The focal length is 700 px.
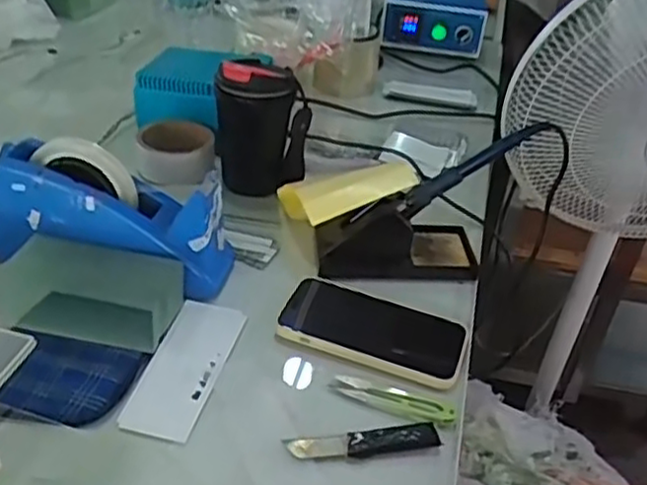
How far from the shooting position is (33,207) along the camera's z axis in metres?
0.622

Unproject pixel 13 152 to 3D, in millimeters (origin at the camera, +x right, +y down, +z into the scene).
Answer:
(-273, -80, 628)

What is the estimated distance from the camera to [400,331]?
0.613 metres

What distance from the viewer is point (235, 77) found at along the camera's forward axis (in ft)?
2.282

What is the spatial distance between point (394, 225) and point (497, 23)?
2.055 ft

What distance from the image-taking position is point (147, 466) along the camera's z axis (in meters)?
0.493

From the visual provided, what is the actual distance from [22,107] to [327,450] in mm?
847

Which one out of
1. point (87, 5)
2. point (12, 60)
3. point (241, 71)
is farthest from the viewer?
point (87, 5)

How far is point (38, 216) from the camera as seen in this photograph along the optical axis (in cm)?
62.3

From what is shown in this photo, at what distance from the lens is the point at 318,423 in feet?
1.772

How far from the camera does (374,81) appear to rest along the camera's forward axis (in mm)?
1036

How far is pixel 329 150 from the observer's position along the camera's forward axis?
0.861 metres

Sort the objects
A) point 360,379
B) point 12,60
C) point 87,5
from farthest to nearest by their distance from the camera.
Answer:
1. point 87,5
2. point 12,60
3. point 360,379

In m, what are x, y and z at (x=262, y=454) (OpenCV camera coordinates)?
(-0.044, 0.154, 0.511)

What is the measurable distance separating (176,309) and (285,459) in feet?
0.552

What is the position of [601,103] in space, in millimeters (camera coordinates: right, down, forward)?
(354, -178, 887)

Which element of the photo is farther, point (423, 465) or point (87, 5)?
point (87, 5)

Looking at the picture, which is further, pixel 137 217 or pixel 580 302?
pixel 580 302

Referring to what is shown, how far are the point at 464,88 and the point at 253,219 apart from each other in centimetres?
48.4

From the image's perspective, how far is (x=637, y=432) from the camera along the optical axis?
5.288ft

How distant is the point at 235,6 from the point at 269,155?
0.953ft

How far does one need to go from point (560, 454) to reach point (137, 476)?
77.7 cm

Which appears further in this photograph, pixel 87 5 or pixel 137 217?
pixel 87 5
